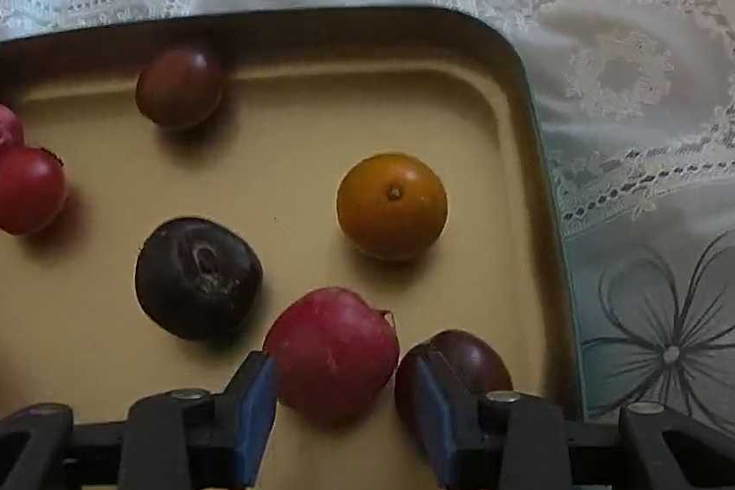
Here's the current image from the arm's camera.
### What 3D move in camera directions (left/right, up/down, forward/back) takes the dark wrinkled fruit @ (199, 280) to the position of the gold tray @ (515, 126)?
Options: 116 mm right, 57 mm up, 45 mm forward | 116 mm left, 57 mm up, 45 mm forward | 116 mm left, 57 mm down, 45 mm forward | 116 mm right, 57 mm down, 45 mm forward
116 mm right, 57 mm up, 45 mm forward

### Compared with 15 mm, is the orange fruit @ (391, 206) narrower?
Options: No | Yes
No

### Would the robot find the red fruit @ (330, 365) too wide for its fingers, which open to 20 mm?
Options: No | Yes
Yes

### what's the camera-frame offset from the red fruit @ (330, 365) to the orange fruit @ (391, 206) (left/right, up/down, forward/back)?
Options: 19 mm right, 47 mm up, 24 mm forward | 19 mm right, 47 mm down, 24 mm forward
19 mm right, 47 mm up, 24 mm forward

### Is the gripper opening of 20 mm wide enough to fit around the dark wrinkled fruit @ (199, 280)?
Options: No | Yes
No

